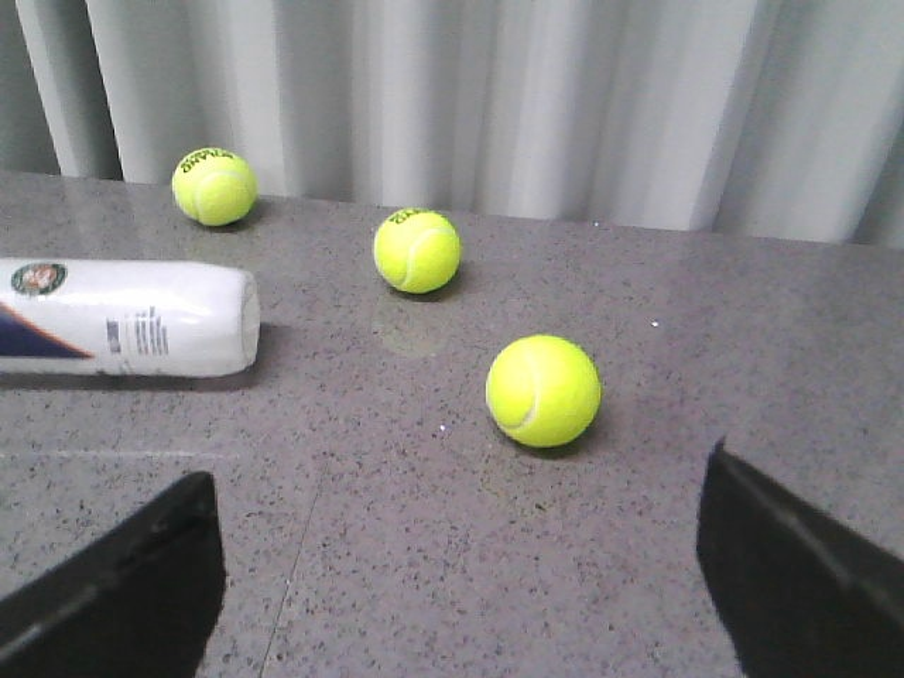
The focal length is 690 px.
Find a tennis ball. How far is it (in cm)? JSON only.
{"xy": [544, 389], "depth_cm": 38.4}
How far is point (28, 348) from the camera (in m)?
0.407
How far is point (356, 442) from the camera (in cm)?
41.5
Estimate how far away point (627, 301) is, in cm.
56.3
